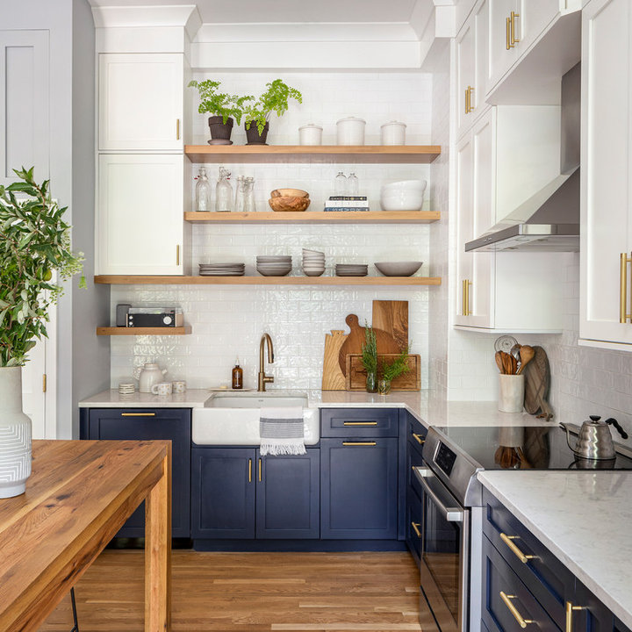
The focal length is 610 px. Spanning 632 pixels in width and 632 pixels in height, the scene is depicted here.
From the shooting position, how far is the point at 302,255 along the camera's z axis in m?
4.10

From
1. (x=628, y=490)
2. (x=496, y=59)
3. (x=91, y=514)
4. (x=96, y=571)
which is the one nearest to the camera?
(x=91, y=514)

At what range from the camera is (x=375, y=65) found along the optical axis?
13.1ft

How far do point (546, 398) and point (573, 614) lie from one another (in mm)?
2031

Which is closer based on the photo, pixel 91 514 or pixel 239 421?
pixel 91 514

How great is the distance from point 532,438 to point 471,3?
2189mm

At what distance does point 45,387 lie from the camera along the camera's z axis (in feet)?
11.2

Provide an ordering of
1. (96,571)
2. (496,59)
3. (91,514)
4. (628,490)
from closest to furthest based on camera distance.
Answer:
(91,514)
(628,490)
(496,59)
(96,571)

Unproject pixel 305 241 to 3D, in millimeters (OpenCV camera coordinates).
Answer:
(-69, -507, 4148)

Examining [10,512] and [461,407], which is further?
[461,407]

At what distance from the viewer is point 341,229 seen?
13.6 feet

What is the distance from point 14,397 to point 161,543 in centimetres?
81

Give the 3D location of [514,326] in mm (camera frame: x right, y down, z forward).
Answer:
(951, 48, 2902)

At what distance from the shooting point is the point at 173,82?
12.4ft

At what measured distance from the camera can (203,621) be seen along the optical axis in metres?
2.77

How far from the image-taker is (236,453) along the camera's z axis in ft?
11.5

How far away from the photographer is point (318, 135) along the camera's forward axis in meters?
3.91

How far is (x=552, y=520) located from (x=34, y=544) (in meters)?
1.20

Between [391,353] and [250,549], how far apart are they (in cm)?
153

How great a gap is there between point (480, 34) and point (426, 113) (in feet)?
3.87

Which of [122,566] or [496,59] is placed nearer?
[496,59]

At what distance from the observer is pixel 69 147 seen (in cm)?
339

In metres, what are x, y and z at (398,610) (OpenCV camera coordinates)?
(0.39, 1.40, 2.88)
